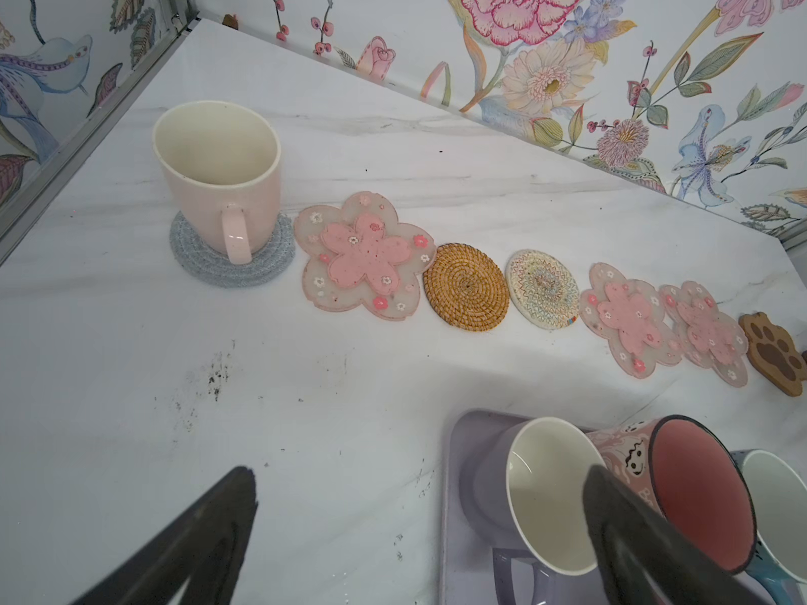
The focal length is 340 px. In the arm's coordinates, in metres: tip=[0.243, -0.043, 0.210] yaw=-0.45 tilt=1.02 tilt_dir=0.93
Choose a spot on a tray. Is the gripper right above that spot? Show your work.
Tray: pixel (466, 583)
Spot straight below the gripper: (339, 503)
Gap right in the image ~ 0.101 m
Gap up in the image ~ -0.051 m
Image right, in the arm's axes = (cos(yaw), sin(yaw)) = (cos(-0.45), sin(-0.45)) = (0.900, -0.435)
Image up, in the arm's axes = (-sin(yaw), cos(yaw)) = (0.435, 0.900)
Move = gap right * image right + gap up * image up = 0.101 * (0.900, -0.435) + (-0.051) * (0.435, 0.900) = (0.069, -0.090) m
Target = tip + move = (0.243, -0.043) + (0.069, -0.090) = (0.312, -0.133) m
Length of the move = sqrt(0.069**2 + (-0.090)**2) = 0.113 m
Lined up (within 0.02 m)? 0.113 >= 0.02, so no
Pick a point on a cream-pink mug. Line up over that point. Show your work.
Cream-pink mug: pixel (214, 141)
Spot straight below the gripper: (339, 503)
Gap right in the image ~ -0.134 m
Gap up in the image ~ 0.235 m
Image right, in the arm's axes = (cos(yaw), sin(yaw)) = (cos(-0.45), sin(-0.45)) = (0.900, -0.435)
Image up, in the arm's axes = (-sin(yaw), cos(yaw)) = (0.435, 0.900)
Move = gap right * image right + gap up * image up = -0.134 * (0.900, -0.435) + 0.235 * (0.435, 0.900) = (-0.018, 0.270) m
Target = tip + move = (0.243, -0.043) + (-0.018, 0.270) = (0.225, 0.227) m
Length of the move = sqrt((-0.018)**2 + 0.270**2) = 0.271 m
Already lined up (within 0.02 m)? 0.271 >= 0.02, so no
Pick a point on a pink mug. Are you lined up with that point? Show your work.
Pink mug: pixel (665, 455)
Spot straight below the gripper: (339, 503)
Gap right in the image ~ 0.242 m
Gap up in the image ~ 0.027 m
Image right, in the arm's axes = (cos(yaw), sin(yaw)) = (cos(-0.45), sin(-0.45)) = (0.900, -0.435)
Image up, in the arm's axes = (-sin(yaw), cos(yaw)) = (0.435, 0.900)
Move = gap right * image right + gap up * image up = 0.242 * (0.900, -0.435) + 0.027 * (0.435, 0.900) = (0.230, -0.081) m
Target = tip + move = (0.243, -0.043) + (0.230, -0.081) = (0.473, -0.124) m
Length of the move = sqrt(0.230**2 + (-0.081)**2) = 0.244 m
Lined up (within 0.02 m)? 0.244 >= 0.02, so no
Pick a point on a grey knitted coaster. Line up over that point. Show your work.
Grey knitted coaster: pixel (204, 263)
Spot straight below the gripper: (339, 503)
Gap right in the image ~ -0.139 m
Gap up in the image ~ 0.176 m
Image right, in the arm's axes = (cos(yaw), sin(yaw)) = (cos(-0.45), sin(-0.45)) = (0.900, -0.435)
Image up, in the arm's axes = (-sin(yaw), cos(yaw)) = (0.435, 0.900)
Move = gap right * image right + gap up * image up = -0.139 * (0.900, -0.435) + 0.176 * (0.435, 0.900) = (-0.049, 0.219) m
Target = tip + move = (0.243, -0.043) + (-0.049, 0.219) = (0.194, 0.176) m
Length of the move = sqrt((-0.049)**2 + 0.219**2) = 0.224 m
Already lined up (within 0.02 m)? 0.224 >= 0.02, so no
